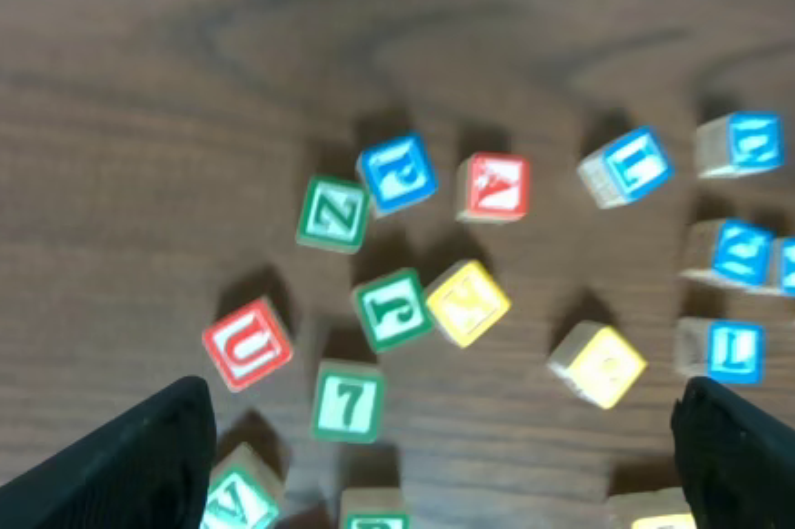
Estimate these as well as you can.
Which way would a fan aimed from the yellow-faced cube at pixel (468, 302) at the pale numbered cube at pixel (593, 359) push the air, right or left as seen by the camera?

Right

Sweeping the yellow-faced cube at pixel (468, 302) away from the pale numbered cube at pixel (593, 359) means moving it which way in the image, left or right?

Left

